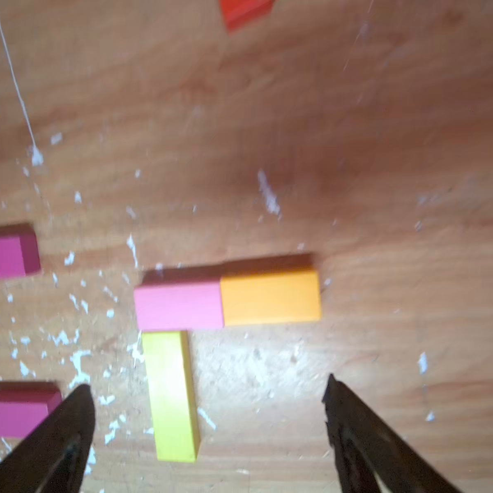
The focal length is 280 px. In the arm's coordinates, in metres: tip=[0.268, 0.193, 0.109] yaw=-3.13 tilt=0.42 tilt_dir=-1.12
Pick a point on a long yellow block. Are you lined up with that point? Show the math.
Long yellow block: at (274, 296)
Where the gripper would land: (237, 314)
Offset right in the picture: about 0.023 m
Offset up in the picture: about 0.012 m
Picture right, in the arm's axes = (cos(yaw), sin(yaw)) = (cos(-3.13), sin(-3.13)) = (-1.000, -0.012)
Picture up, in the arm's axes = (-sin(yaw), cos(yaw)) = (0.012, -1.000)
Move = offset right * picture right + offset up * picture up = 0.023 * (-1.000, -0.012) + 0.012 * (0.012, -1.000) = (-0.023, -0.012) m
New position = tip + move = (0.268, 0.193) + (-0.023, -0.012) = (0.245, 0.181) m
Distance to move = sqrt((-0.023)^2 + (-0.012)^2) = 0.026 m
Lined up (within 0.02 m)? 0.026 >= 0.02, so no
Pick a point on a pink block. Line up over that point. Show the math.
Pink block: at (178, 305)
Where the gripper would land: (237, 314)
Offset right in the picture: about -0.040 m
Offset up in the picture: about 0.003 m
Picture right, in the arm's axes = (cos(yaw), sin(yaw)) = (cos(-3.13), sin(-3.13)) = (-1.000, -0.012)
Picture up, in the arm's axes = (-sin(yaw), cos(yaw)) = (0.012, -1.000)
Move = offset right * picture right + offset up * picture up = -0.040 * (-1.000, -0.012) + 0.003 * (0.012, -1.000) = (0.040, -0.003) m
New position = tip + move = (0.268, 0.193) + (0.040, -0.003) = (0.308, 0.190) m
Distance to move = sqrt(0.040^2 + (-0.003)^2) = 0.040 m
Lined up to begin with (within 0.02 m)? 0.040 >= 0.02, so no
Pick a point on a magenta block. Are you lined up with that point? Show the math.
Magenta block: at (3, 257)
Where the gripper would land: (237, 314)
Offset right in the picture: about -0.176 m
Offset up in the picture: about 0.029 m
Picture right, in the arm's axes = (cos(yaw), sin(yaw)) = (cos(-3.13), sin(-3.13)) = (-1.000, -0.012)
Picture up, in the arm's axes = (-sin(yaw), cos(yaw)) = (0.012, -1.000)
Move = offset right * picture right + offset up * picture up = -0.176 * (-1.000, -0.012) + 0.029 * (0.012, -1.000) = (0.176, -0.027) m
New position = tip + move = (0.268, 0.193) + (0.176, -0.027) = (0.444, 0.166) m
Distance to move = sqrt(0.176^2 + (-0.027)^2) = 0.178 m
Lined up (within 0.02 m)? 0.178 >= 0.02, so no
